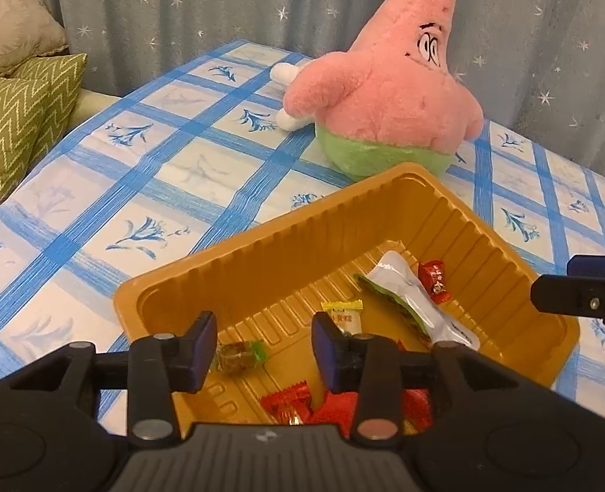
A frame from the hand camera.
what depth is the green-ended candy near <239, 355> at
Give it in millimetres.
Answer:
About 248 millimetres
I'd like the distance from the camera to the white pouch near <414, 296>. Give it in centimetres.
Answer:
About 28.9 centimetres
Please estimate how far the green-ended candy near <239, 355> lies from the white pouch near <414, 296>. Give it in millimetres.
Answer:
About 140 millimetres
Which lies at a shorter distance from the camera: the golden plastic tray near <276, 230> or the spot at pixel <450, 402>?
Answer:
The spot at pixel <450, 402>
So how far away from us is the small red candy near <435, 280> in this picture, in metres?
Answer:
About 0.308 metres
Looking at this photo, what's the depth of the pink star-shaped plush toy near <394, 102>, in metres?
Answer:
About 0.317 metres
